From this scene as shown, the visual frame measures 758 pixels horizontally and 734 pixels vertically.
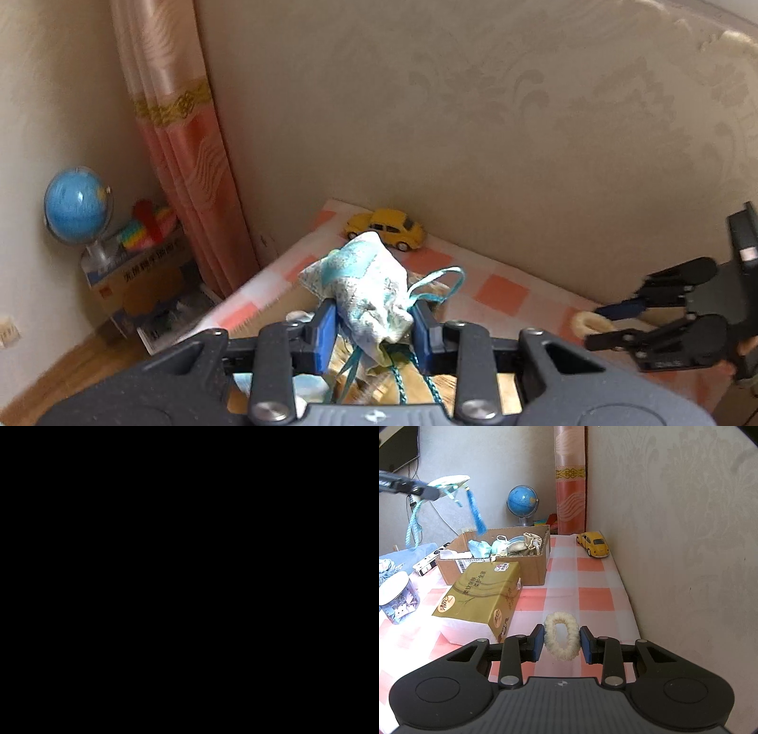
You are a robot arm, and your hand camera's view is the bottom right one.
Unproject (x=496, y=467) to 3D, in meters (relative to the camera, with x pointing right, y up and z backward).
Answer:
(-0.471, 0.857, -0.977)

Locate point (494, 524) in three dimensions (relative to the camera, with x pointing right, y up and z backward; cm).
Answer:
(-54.3, 49.4, -125.9)

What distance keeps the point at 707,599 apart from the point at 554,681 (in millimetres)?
130

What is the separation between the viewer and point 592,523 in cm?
68.4

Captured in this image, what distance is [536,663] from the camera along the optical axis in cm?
19.8

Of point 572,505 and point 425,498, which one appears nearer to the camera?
point 425,498

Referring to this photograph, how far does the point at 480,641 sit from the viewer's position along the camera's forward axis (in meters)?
0.09

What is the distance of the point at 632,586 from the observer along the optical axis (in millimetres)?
278

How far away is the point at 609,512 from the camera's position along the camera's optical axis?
405 mm

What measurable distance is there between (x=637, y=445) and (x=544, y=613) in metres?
0.30

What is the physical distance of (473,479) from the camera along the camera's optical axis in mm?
1013

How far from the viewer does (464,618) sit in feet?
0.59

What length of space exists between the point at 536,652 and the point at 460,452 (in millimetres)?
1491

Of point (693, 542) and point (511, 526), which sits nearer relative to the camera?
point (693, 542)

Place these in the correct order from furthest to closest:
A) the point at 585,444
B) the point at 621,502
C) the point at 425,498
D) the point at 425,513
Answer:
1. the point at 425,513
2. the point at 585,444
3. the point at 621,502
4. the point at 425,498

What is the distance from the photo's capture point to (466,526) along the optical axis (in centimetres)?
125.3

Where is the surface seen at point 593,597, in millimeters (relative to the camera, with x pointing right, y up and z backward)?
(51, -16, -290)

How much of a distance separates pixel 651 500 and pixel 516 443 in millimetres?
1195

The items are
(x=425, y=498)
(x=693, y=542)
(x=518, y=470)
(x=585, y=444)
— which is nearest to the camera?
(x=693, y=542)

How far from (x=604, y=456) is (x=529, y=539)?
356 millimetres

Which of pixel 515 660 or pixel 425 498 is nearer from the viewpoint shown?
pixel 515 660

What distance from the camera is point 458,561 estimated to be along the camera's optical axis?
0.28 metres

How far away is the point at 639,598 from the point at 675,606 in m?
0.10
